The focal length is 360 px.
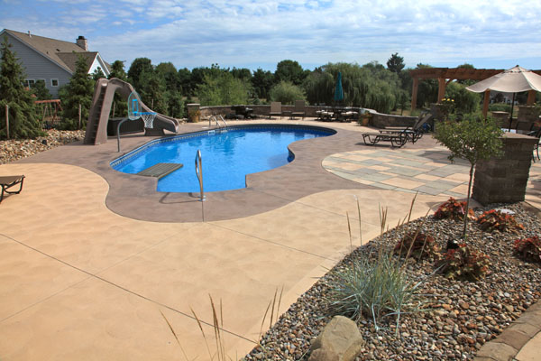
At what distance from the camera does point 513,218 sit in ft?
16.8

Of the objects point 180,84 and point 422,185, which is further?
point 180,84

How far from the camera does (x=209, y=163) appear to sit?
39.3 feet

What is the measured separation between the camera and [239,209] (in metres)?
6.30

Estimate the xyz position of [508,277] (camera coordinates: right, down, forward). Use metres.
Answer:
(2.51, 1.02, 3.80)

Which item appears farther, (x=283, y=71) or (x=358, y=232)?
(x=283, y=71)

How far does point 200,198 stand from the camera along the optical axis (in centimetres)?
686

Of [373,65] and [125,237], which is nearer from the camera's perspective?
[125,237]

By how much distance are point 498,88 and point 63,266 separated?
11.1 meters

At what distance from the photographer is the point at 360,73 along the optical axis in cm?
2658

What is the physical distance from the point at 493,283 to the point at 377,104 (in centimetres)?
2406

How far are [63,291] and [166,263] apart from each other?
3.63 feet

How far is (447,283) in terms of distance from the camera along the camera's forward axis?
12.1 feet

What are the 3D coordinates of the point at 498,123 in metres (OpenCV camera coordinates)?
(3.16, -0.80, 5.02)

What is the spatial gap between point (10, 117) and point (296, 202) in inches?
421

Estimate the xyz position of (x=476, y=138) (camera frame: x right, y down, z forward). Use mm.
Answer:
(2599, -529, 4555)

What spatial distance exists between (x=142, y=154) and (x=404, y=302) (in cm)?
1150

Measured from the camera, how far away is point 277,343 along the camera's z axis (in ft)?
9.59

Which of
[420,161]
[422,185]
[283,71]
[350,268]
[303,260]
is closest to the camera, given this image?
[350,268]

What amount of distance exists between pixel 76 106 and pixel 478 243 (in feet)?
52.6

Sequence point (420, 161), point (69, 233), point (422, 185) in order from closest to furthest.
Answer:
1. point (69, 233)
2. point (422, 185)
3. point (420, 161)

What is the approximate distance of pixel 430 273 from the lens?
3.93m

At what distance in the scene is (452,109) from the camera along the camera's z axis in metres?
14.6
